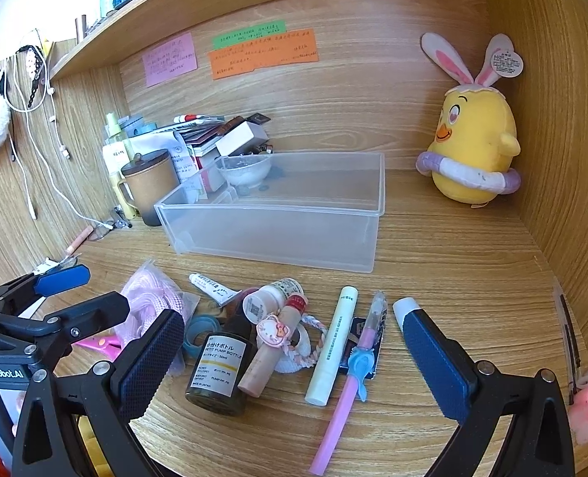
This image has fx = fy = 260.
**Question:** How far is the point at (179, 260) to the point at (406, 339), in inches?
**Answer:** 11.6

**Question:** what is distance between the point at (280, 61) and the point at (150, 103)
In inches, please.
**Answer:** 12.8

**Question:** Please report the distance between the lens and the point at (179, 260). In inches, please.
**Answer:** 12.4

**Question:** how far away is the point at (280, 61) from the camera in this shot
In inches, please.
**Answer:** 15.0

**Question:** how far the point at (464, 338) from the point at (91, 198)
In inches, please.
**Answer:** 26.0

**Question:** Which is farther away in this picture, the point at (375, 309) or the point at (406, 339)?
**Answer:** point at (375, 309)

